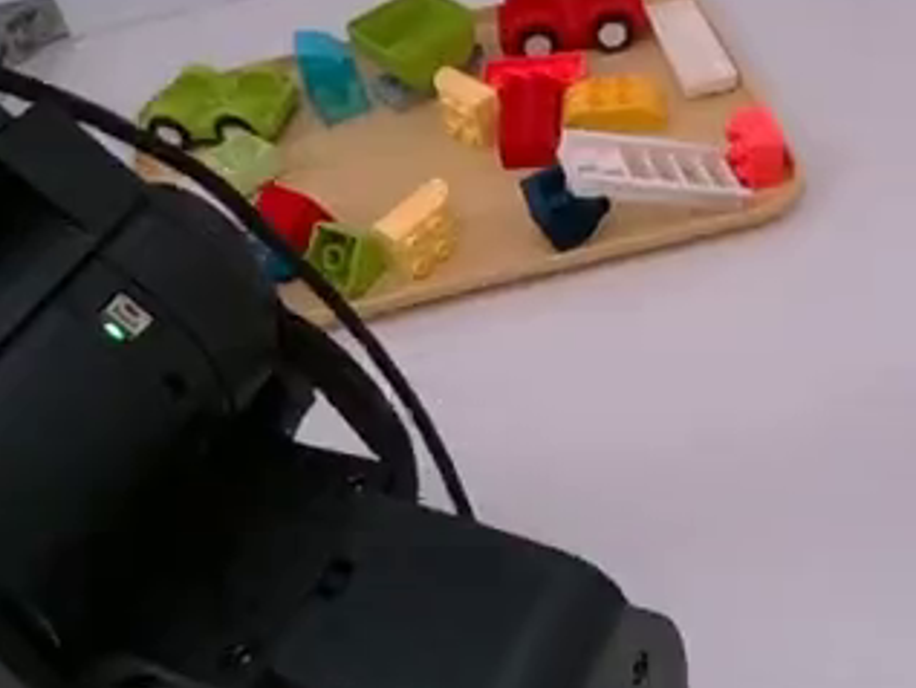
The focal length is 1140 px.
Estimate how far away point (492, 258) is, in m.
0.610
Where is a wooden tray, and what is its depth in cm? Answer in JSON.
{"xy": [362, 166], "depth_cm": 68.8}
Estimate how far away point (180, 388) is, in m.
0.190
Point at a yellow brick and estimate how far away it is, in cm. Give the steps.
Location: (605, 102)
Edge pixels: (564, 104), (666, 104)
Span in pixels = 666 − 564 = 102 px
Actual span ≈ 5.9 cm
Distance from the camera = focal length × actual span ÷ span in pixels = 1140 × 5.9 ÷ 102 = 65.9 cm
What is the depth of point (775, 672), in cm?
42.1
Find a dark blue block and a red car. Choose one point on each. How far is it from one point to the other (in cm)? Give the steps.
Dark blue block: at (567, 218), depth ≈ 58.7 cm
Red car: at (547, 21), depth ≈ 72.3 cm
Difference across the image ≈ 13.3 cm
Depth difference = 72.3 − 58.7 = 13.6 cm
Total distance = √(difference across the image² + depth difference²) = √(13.3² + 13.6²) = 19.0 cm
